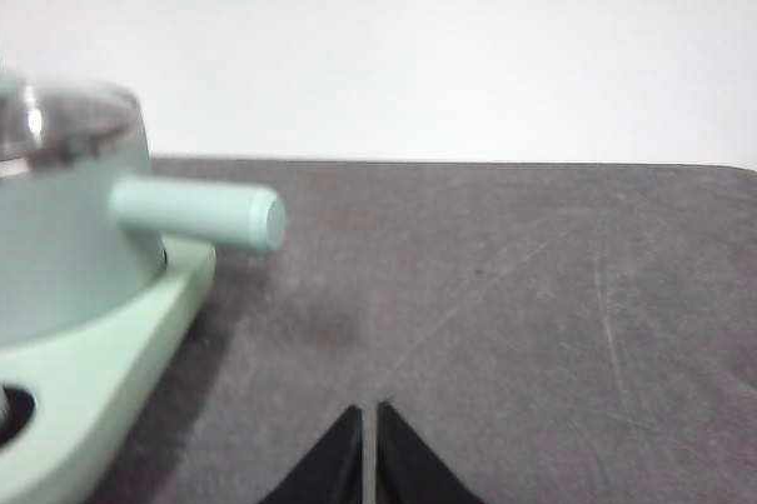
What move in the plane perpendicular to the gripper's axis makes the tool tip face the steamer at (44, 229) head-on?
1. right by 0.149m, up by 0.003m
2. left by 0.149m, up by 0.003m
2.
0.1m forward along the gripper axis — would that still leave it short of the steamer at (44, 229)?
1. No
2. Yes
2.
